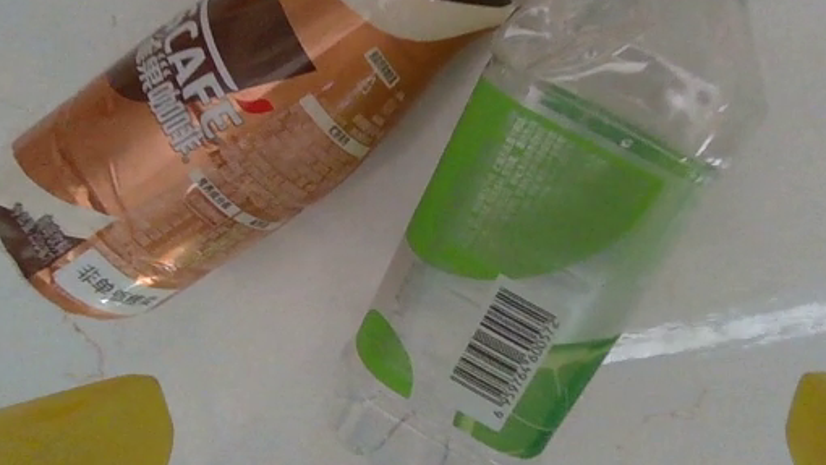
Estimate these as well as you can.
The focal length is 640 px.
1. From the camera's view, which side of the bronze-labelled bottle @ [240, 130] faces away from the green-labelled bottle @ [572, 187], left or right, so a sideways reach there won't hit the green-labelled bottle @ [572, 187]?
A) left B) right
A
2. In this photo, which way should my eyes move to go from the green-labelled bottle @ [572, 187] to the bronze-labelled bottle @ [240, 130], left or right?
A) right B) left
B
